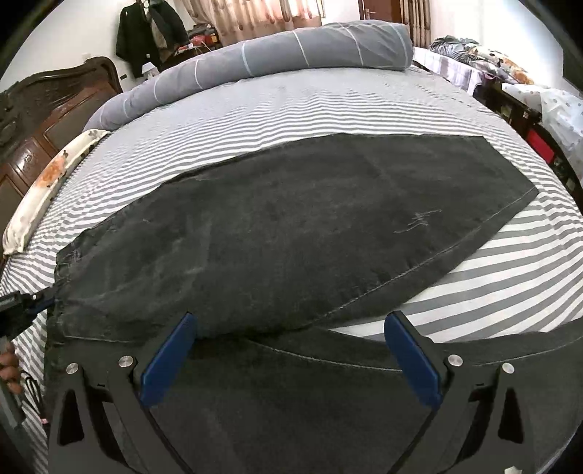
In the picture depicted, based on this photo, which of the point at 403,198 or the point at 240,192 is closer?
the point at 403,198

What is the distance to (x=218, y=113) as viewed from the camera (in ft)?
1.350

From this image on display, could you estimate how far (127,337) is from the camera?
14.6 cm

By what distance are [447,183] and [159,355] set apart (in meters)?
0.291

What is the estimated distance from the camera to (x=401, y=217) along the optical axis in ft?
0.596

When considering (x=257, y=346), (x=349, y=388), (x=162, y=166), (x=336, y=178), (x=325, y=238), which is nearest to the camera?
(x=349, y=388)

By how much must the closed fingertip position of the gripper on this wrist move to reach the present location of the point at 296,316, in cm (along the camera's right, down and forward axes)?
(0.4, 0.8, 1.0)

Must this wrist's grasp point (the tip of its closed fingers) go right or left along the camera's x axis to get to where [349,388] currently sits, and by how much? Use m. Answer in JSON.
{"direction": "right", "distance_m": 0.037}

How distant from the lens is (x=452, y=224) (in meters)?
0.171

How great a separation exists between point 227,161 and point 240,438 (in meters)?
0.287

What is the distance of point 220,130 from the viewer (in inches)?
13.80

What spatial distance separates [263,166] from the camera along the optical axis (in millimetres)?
245

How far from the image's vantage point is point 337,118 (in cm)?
31.3

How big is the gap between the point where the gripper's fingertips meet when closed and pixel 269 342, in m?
0.030

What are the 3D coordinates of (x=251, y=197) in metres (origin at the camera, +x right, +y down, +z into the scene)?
(-0.038, -0.051, 0.219)

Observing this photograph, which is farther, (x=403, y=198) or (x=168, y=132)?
(x=168, y=132)

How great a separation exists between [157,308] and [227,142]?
270 millimetres

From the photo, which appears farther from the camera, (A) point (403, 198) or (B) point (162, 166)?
(B) point (162, 166)

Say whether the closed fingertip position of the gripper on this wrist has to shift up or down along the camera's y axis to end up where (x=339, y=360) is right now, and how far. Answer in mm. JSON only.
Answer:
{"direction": "down", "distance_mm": 34}

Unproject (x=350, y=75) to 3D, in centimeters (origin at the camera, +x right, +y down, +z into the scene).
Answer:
(18.1, -50.8, 49.7)

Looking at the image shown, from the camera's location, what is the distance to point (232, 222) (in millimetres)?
203

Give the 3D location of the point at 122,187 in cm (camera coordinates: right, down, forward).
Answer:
(-29.7, -10.7, 30.7)

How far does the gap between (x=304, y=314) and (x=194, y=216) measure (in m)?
0.153

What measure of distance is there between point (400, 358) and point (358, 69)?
827mm

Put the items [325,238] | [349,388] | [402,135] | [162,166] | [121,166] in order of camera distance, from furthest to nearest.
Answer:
[121,166] → [162,166] → [402,135] → [325,238] → [349,388]

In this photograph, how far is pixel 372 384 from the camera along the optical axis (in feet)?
0.377
